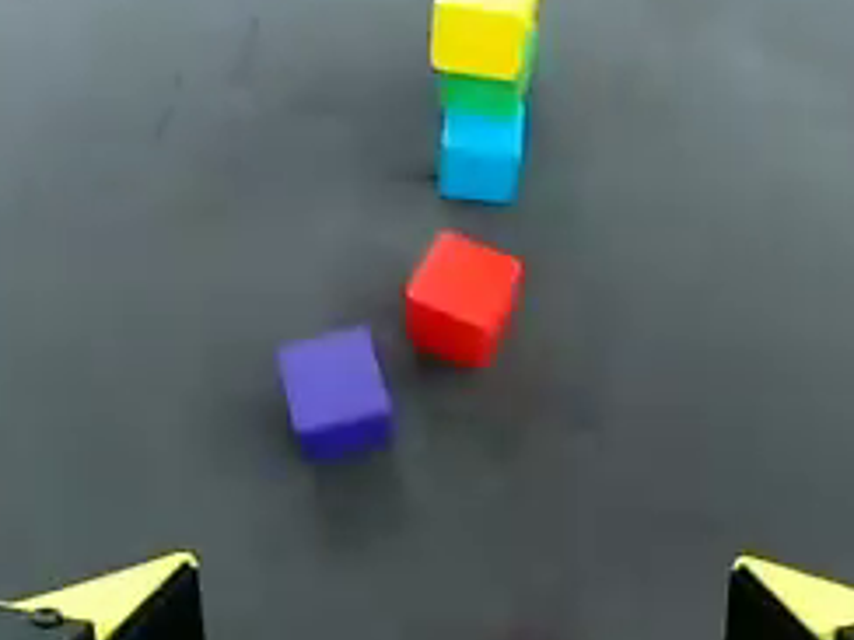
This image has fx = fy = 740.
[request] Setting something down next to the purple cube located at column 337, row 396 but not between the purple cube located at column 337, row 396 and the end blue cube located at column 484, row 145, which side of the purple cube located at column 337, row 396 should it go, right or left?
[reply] Left.
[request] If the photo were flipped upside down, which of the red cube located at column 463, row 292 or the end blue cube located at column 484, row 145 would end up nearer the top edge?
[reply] The red cube.
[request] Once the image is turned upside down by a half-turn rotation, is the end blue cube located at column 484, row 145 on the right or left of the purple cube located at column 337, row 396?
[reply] Left.
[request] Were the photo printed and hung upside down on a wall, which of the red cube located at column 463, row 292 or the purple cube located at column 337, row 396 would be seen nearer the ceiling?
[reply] The purple cube.
